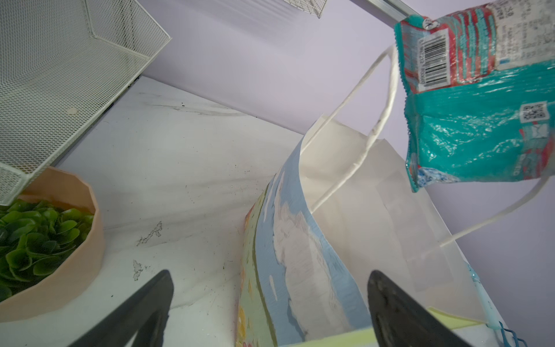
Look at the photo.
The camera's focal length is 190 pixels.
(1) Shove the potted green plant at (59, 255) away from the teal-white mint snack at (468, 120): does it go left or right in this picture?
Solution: Left
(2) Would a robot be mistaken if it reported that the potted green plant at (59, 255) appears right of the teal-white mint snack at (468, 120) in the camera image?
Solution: Yes
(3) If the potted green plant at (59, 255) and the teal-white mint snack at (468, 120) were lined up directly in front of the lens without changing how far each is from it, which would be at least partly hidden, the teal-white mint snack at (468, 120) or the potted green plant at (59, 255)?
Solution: The potted green plant
